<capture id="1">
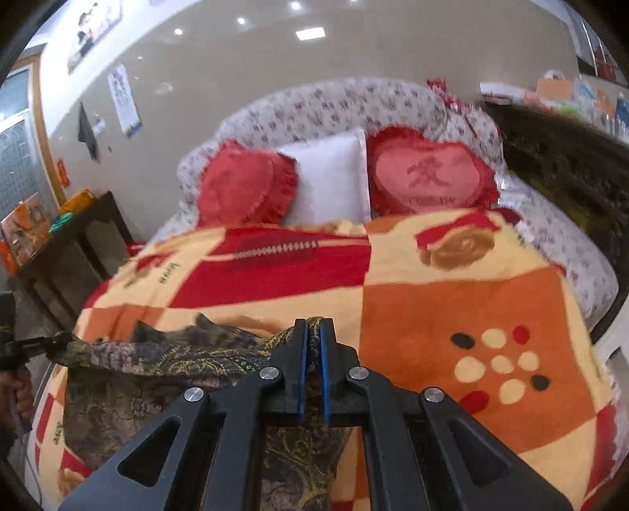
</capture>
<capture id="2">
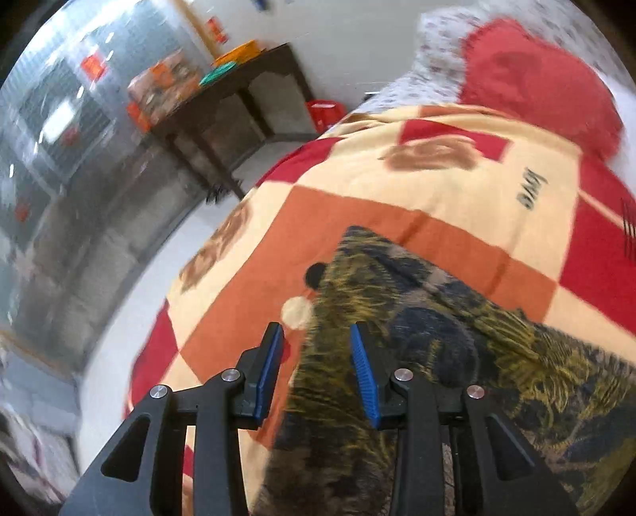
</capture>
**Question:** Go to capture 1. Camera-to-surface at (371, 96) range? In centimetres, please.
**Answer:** 66.3 cm.

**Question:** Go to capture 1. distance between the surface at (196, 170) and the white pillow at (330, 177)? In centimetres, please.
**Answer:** 56.9 cm.

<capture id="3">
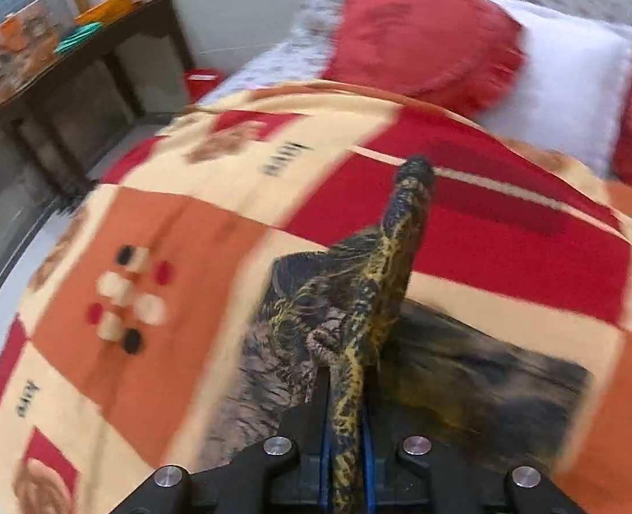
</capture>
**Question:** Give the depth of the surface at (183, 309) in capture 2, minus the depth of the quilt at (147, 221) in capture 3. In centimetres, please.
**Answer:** -10.0 cm.

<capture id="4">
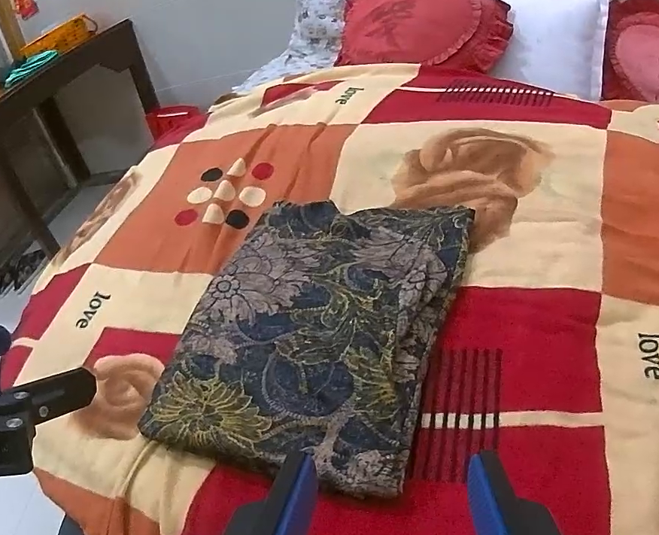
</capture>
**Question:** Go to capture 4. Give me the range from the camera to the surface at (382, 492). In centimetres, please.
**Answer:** 26.1 cm.

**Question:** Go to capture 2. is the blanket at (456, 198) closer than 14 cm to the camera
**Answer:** No.

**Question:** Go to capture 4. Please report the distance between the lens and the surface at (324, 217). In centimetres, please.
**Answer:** 48.7 cm.

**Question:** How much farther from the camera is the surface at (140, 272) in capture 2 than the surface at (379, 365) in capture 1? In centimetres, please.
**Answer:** 158.6 cm.

